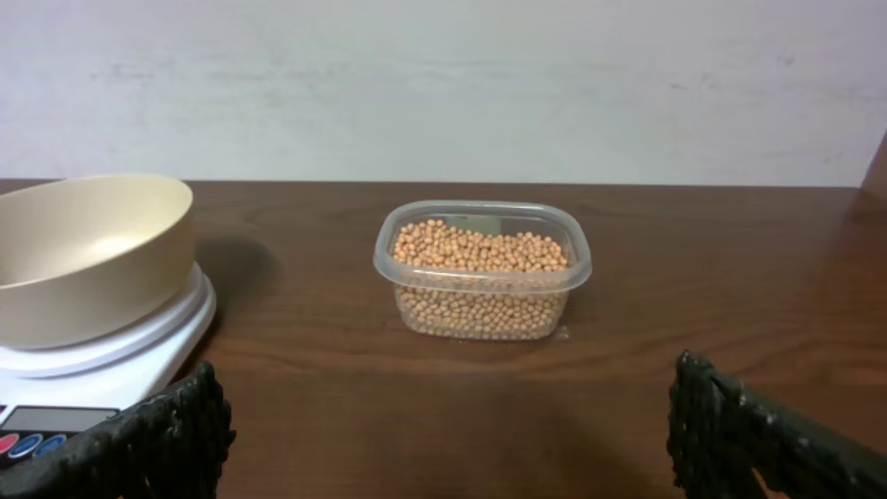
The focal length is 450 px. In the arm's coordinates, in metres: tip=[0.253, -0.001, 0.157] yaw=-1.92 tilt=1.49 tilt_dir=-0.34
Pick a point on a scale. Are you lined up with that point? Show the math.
Scale: pixel (69, 386)
Where the gripper would land if lowered vertically: below the picture
Gap right in the picture ≈ -0.244 m
Gap up in the picture ≈ 0.141 m
Picture right, in the arm's axes = (cos(yaw), sin(yaw)) = (cos(-1.92), sin(-1.92)) = (-0.342, -0.940)
Picture up, in the arm's axes = (-sin(yaw), cos(yaw)) = (0.940, -0.342)
Move = gap right · picture right + gap up · picture up = -0.244 · (-0.342, -0.940) + 0.141 · (0.940, -0.342) = (0.216, 0.181) m
Target = tip + move = (0.253, -0.001) + (0.216, 0.181) = (0.469, 0.180) m
Distance to move = √(0.216² + 0.181²) = 0.282 m
Lined up (within 0.02 m)? 0.282 ≥ 0.02, so no
